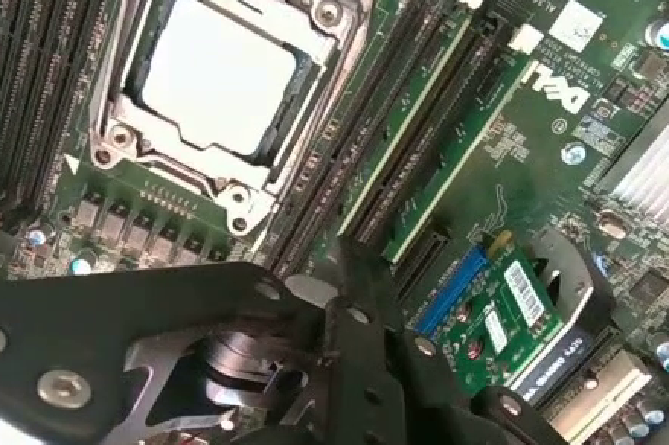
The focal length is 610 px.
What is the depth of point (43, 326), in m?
0.082
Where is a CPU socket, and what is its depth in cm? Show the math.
Location: (232, 48)
Endpoints: (104, 53), (332, 108)
Apparent size = sqrt((332 - 104)**2 + (108 - 53)**2) = 235 px
Physical size ~ 7.9 cm
Depth = focal length * physical size / apparent size = 610 * 7.9 / 235 = 20.5 cm
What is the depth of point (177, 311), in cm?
10.0
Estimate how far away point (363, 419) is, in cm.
9.0
